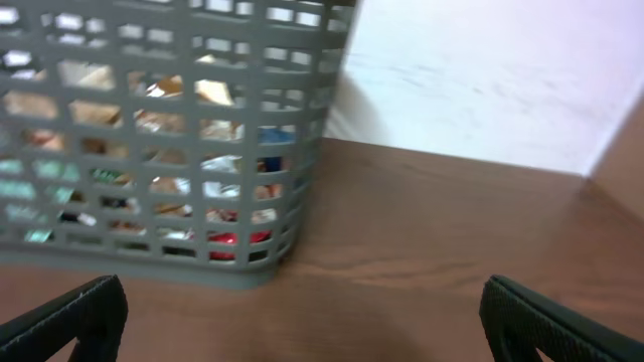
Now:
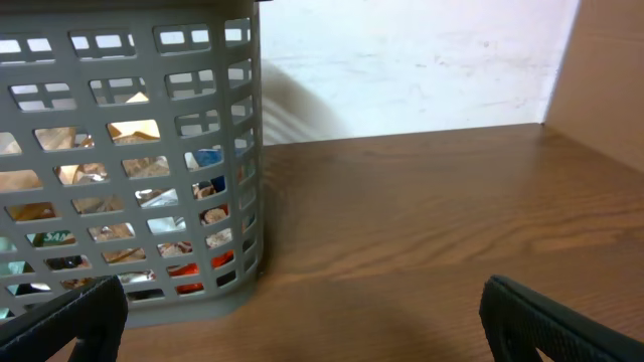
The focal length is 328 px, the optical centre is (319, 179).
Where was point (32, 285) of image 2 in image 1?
[80, 216]
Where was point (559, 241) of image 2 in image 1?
[588, 301]
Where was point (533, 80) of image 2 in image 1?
[589, 132]
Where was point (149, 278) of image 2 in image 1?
[186, 236]
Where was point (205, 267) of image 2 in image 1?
[243, 241]
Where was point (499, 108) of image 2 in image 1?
[546, 151]
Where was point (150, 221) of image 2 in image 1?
[206, 183]
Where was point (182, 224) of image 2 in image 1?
[229, 193]
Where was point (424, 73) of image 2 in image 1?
[479, 100]
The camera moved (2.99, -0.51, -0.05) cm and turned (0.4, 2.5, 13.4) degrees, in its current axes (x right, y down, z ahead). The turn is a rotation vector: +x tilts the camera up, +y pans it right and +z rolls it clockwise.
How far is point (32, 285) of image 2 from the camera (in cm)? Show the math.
Same point in image 1: (80, 216)
Lens distortion: small
Corrected for the turn = (80, 216) rotated by (-0.4, -2.5, -13.4) degrees = (73, 278)
Disparity in x = 73 - 32 = 41 px
Pixels from centre = 73 - 319 = -246 px
Depth = (focal length × move right - pixels from centre × move ahead) / disparity = (328 × 2.99 - (-246) × (-0.05)) / 41 = (980.72 - 12.3) / 41 = 968.42 / 41 = 23.6 cm
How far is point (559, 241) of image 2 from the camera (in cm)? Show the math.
Same point in image 1: (588, 301)
Lens distortion: small
Corrected for the turn = (588, 301) rotated by (-0.4, -2.5, -13.4) degrees = (586, 237)
Disparity in x = 586 - 559 = 27 px
Pixels from centre = 586 - 319 = 267 px
Depth = (focal length × move right - pixels from centre × move ahead) / disparity = (328 × 2.99 - 267 × (-0.05)) / 27 = (980.72 - (-13.35)) / 27 = 994.07 / 27 = 36.8 cm
